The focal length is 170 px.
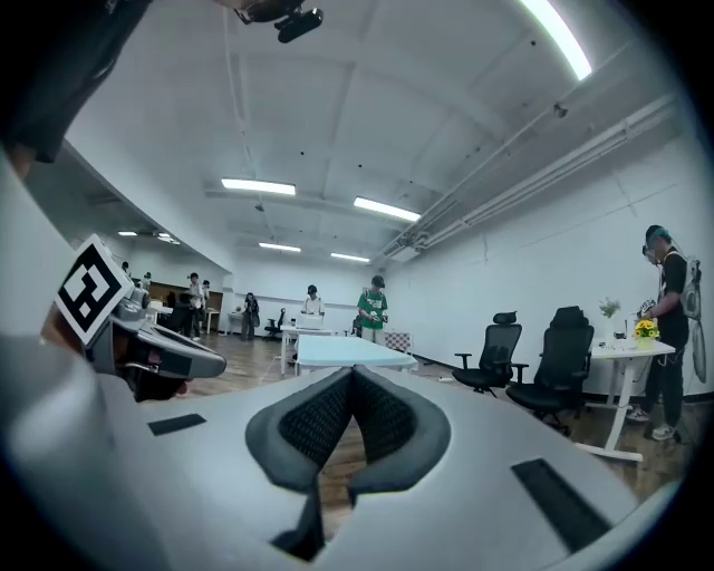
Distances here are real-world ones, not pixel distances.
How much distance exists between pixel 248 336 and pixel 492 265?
6.471m

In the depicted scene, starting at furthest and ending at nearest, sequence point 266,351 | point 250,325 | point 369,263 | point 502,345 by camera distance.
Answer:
point 369,263
point 250,325
point 266,351
point 502,345

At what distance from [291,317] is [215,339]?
2457mm

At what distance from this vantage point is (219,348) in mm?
2990

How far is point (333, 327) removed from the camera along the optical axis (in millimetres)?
5833

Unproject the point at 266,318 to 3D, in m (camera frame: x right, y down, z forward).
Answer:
(-2.964, 1.193, 5.247)

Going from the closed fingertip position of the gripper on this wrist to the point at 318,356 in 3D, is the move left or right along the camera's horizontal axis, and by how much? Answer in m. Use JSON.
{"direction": "left", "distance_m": 0.231}

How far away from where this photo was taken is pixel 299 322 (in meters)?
2.817

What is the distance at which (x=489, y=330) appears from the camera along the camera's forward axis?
5.899 feet

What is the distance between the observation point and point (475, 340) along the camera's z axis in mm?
2658

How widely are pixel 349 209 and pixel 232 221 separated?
3512 mm

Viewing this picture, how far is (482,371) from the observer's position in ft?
5.060

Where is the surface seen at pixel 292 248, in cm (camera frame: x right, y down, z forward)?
(-175.7, -100.8, 463.0)

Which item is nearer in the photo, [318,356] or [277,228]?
[318,356]

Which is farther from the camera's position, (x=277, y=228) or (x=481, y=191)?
(x=277, y=228)

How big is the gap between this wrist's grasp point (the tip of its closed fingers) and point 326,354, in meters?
1.156

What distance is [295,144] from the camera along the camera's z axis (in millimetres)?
2289

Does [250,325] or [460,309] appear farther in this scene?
[250,325]

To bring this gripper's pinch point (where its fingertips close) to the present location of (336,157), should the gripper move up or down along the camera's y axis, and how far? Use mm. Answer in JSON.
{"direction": "up", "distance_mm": 2274}

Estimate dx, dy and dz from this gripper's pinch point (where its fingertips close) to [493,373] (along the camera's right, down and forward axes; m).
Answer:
(1.607, 0.979, 1.356)

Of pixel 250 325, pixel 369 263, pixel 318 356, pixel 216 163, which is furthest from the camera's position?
pixel 369 263

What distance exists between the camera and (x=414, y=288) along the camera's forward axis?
4.785m

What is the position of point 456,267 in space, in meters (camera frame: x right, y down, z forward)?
(2.277, -0.355, 3.380)

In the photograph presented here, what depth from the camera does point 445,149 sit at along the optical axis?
2.196 metres

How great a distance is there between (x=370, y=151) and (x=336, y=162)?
0.656 metres

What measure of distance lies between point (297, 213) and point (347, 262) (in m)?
2.780

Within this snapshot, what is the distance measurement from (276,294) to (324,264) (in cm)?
199.4
